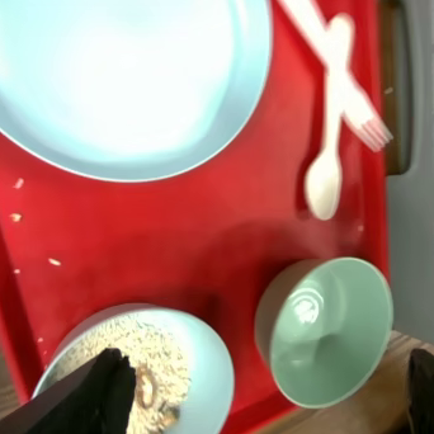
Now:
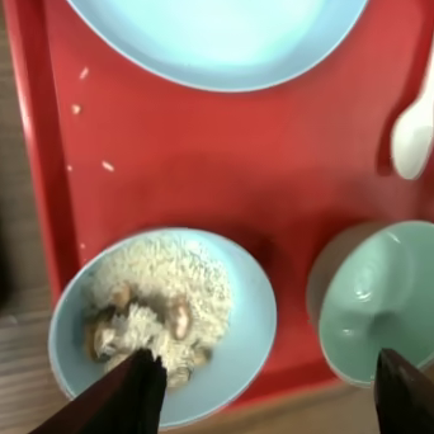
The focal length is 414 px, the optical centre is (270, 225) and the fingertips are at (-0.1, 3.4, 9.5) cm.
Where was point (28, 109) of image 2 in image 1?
out of view
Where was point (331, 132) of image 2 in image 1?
[253, 192]
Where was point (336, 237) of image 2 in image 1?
[272, 283]
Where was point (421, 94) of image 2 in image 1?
[324, 146]
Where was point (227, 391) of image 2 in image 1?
out of view
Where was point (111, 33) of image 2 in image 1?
[37, 144]
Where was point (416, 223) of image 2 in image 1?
[338, 260]
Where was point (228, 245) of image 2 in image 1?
[176, 312]
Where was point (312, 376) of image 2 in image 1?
[274, 408]
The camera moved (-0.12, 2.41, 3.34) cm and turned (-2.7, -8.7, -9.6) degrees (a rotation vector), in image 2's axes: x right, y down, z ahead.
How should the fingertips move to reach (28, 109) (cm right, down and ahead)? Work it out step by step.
Match in image 1: out of view, so can't triangulate
Depth ≈ 19.2 cm
Right of the camera ≈ -11.4 cm
Down from the camera ≈ -5.4 cm
From the fingertips = (right, down, depth) - fingertips = (-11.4, -5.4, 19.2) - (-0.1, 3.4, 9.5) = (-11.3, -8.8, 9.7) cm
Between the fingers? no
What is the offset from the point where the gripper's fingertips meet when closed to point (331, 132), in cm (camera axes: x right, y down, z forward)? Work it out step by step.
Match in image 1: (253, 192)
Lens distortion: small
Without the rotation = (253, 192) rotated by (2.7, 8.7, 9.6) degrees = (323, 175)
Shift in y = 175 - 132 = 43 px
Pixels from centre = 175 - 225 = -50 px
Depth = (focal length · move down - pixels from centre · move ahead) / shift = (414 · 2.41 - (-50) · 3.34) / 43 = (997.74 - (-167)) / 43 = 1164.74 / 43 = 27.1 cm
Right of the camera = (x - centre x) · depth / focal length = (331 - 270) · 27.1 / 414 = 4.0 cm
Down from the camera = (y - centre y) · depth / focal length = (132 - 225) · 27.1 / 414 = -6.1 cm
From the fingertips = (right, down, depth) - fingertips = (4.0, -6.1, 27.1) - (-0.1, 3.4, 9.5) = (4.1, -9.5, 17.6) cm
Between the fingers? no
